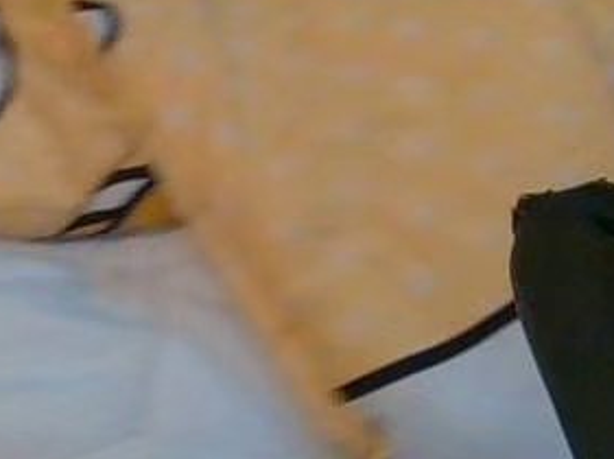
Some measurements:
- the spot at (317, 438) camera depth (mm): 333
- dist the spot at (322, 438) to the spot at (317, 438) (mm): 2
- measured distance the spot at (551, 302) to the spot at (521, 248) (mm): 9
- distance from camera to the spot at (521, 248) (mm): 108
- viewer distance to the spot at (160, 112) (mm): 352
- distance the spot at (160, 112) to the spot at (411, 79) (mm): 99
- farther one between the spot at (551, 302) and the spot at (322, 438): spot at (322, 438)
